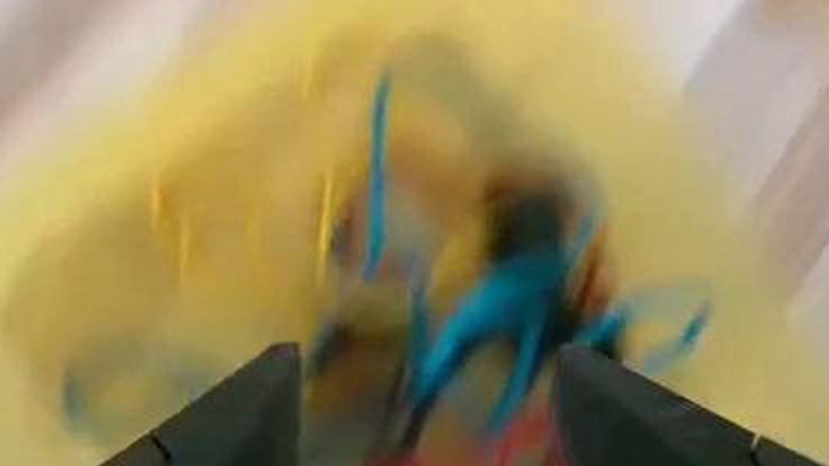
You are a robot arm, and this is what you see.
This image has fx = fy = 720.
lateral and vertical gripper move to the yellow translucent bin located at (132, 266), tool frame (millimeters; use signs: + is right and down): -80, 22
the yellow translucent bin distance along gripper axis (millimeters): 104
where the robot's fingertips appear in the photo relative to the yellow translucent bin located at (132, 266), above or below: below
